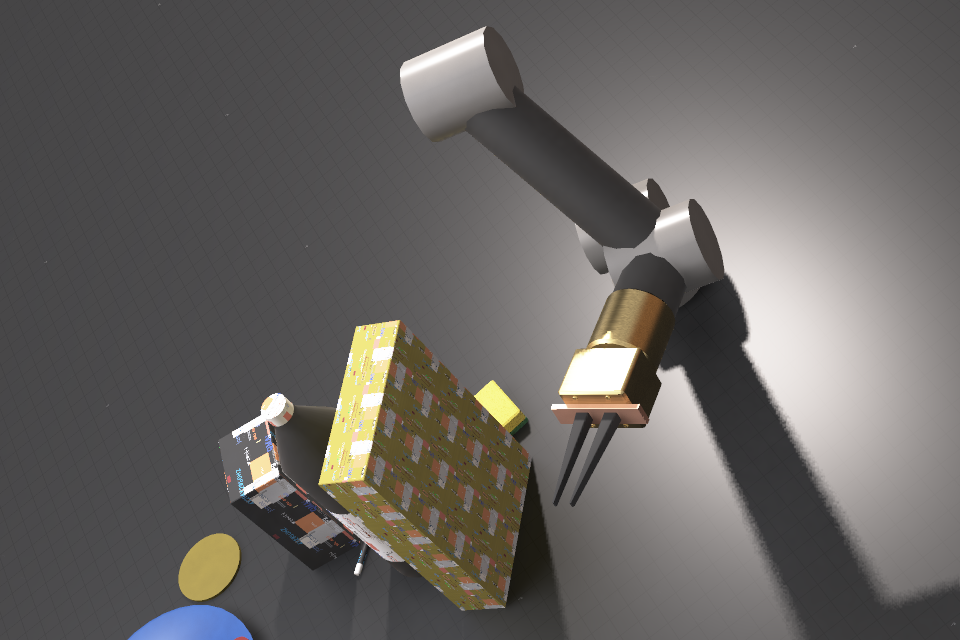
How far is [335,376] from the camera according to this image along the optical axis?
2.454m

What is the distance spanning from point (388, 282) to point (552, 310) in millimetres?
262

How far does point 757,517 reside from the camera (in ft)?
6.683

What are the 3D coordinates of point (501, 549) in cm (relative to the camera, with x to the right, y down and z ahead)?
(2.3, 24.8, 214.1)

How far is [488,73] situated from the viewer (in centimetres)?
180.9

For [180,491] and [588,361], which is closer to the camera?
[588,361]

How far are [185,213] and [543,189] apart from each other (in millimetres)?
1038

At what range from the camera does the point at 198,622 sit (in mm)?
2321

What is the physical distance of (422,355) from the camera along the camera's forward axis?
2.050 m

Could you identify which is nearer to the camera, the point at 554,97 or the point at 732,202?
the point at 732,202

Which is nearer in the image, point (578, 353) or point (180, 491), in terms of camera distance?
point (578, 353)

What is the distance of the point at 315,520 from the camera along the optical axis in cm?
223.3

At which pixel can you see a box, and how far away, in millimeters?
(426, 467), 2029 millimeters

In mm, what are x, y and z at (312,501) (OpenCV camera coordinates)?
(-187, 203, 2213)

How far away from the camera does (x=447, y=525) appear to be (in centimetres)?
205.0

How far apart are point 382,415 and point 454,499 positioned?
153 mm

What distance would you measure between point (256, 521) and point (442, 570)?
25.2 cm

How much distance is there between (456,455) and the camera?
208.4 cm
